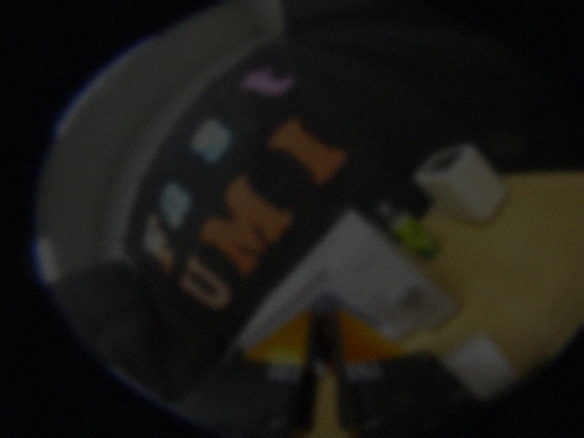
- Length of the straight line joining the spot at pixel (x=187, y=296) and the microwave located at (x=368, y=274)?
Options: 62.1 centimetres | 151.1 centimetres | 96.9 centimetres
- 96.9 centimetres
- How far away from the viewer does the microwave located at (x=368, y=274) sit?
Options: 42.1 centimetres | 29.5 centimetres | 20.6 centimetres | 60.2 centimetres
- 20.6 centimetres
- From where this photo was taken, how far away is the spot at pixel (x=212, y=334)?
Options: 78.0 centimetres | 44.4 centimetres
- 78.0 centimetres
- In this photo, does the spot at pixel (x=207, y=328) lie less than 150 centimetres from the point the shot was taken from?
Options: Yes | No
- Yes
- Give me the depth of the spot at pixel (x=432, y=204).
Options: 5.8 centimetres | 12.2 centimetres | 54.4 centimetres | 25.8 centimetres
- 54.4 centimetres
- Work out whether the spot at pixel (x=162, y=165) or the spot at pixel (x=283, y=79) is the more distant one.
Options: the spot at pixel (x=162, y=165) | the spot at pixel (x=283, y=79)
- the spot at pixel (x=162, y=165)
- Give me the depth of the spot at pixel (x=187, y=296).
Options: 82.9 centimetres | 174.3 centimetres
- 82.9 centimetres
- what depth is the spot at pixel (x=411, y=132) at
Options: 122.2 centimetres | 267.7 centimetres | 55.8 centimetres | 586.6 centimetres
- 55.8 centimetres
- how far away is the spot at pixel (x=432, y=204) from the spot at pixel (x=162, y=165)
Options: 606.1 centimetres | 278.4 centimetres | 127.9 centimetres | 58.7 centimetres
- 127.9 centimetres
